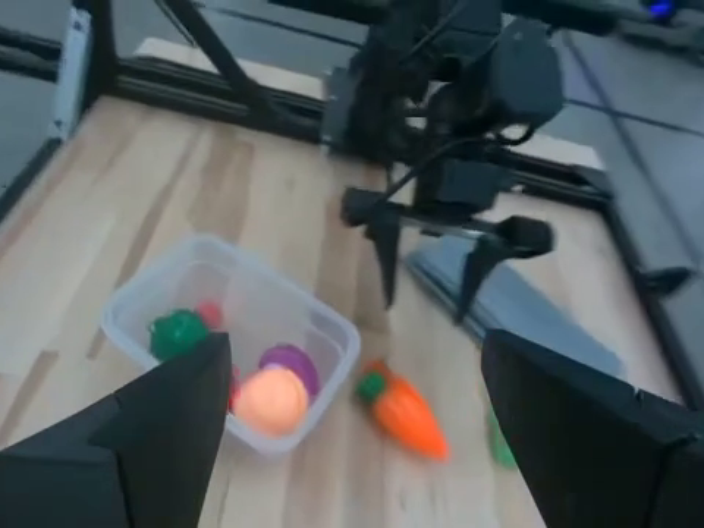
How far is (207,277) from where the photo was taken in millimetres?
414

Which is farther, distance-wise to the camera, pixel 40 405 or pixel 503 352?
pixel 40 405

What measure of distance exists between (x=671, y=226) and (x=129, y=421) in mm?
2891

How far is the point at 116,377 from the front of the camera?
1.243ft

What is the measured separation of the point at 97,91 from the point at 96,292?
31.9 centimetres

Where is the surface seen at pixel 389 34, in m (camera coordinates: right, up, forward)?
(0.041, 0.257, 0.539)

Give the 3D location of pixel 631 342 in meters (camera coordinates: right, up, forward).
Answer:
(0.318, -0.090, 0.569)

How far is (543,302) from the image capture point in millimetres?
554

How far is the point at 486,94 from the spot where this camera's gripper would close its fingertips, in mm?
299

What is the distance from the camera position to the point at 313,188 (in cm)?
59.9

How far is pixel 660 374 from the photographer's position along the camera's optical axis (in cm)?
54.8

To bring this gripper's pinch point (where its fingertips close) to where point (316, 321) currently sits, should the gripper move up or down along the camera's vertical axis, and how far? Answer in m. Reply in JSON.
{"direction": "down", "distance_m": 0.027}

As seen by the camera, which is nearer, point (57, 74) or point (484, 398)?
point (484, 398)

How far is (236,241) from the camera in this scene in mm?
509

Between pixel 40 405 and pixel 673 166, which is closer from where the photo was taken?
pixel 40 405

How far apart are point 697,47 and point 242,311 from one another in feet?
16.654

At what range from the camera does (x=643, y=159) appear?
111.78 inches

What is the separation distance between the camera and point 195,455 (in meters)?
0.081

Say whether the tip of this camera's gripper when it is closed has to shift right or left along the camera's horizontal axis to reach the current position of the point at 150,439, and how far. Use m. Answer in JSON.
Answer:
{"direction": "left", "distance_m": 0.029}

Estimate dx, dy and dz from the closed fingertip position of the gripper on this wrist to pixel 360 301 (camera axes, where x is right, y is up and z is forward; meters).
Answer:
(0.006, -0.020, 0.393)

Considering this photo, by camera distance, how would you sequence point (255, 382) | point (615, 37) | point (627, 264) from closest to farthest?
1. point (255, 382)
2. point (627, 264)
3. point (615, 37)

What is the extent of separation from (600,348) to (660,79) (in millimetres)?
4045

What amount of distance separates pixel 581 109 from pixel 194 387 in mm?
3462

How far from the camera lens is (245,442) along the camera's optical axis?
0.303m

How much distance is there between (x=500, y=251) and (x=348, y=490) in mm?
233

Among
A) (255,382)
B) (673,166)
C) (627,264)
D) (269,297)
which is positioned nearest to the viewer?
(255,382)

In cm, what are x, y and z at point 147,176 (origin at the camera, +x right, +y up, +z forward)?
(-23.9, 10.2, 53.5)
